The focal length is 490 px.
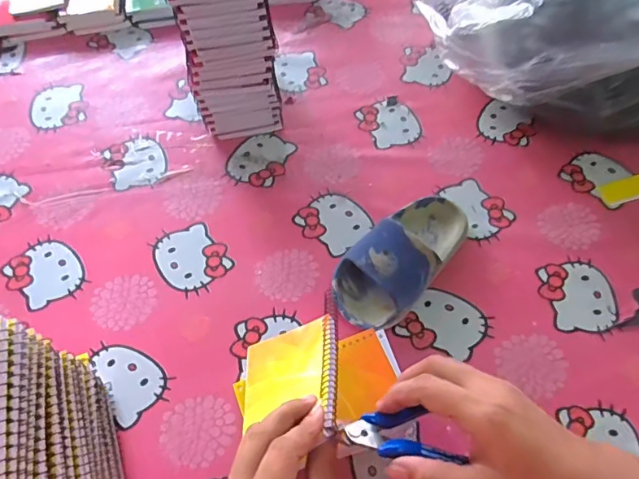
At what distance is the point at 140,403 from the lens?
0.454 meters

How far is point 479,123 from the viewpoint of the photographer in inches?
25.29

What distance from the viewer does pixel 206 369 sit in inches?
18.63

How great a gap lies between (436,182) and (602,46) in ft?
0.703

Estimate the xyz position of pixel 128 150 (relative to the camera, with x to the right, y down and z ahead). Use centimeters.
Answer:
(-23.9, -11.0, 62.1)

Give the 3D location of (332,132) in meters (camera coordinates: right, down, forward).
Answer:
(0.016, -0.136, 0.638)

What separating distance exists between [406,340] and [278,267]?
155 millimetres

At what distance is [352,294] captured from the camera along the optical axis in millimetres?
499

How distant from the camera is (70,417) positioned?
33.4cm

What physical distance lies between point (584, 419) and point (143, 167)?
1.787 feet

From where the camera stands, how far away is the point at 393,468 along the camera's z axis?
0.966ft

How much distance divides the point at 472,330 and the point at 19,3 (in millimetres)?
784

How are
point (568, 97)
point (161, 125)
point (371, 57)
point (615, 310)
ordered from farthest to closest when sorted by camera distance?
point (371, 57) → point (161, 125) → point (568, 97) → point (615, 310)

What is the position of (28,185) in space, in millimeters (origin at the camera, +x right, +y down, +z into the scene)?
(-351, -64, 595)

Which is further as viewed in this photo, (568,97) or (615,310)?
(568,97)

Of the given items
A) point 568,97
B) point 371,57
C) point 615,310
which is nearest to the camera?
point 615,310

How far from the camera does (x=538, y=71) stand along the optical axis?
0.568 m

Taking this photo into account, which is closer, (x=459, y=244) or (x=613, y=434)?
(x=613, y=434)

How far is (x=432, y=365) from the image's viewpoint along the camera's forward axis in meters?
0.317

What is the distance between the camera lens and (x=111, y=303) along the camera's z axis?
510mm

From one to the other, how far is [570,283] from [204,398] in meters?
0.390

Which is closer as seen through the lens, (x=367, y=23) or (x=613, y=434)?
(x=613, y=434)

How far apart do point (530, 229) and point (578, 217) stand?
59 mm
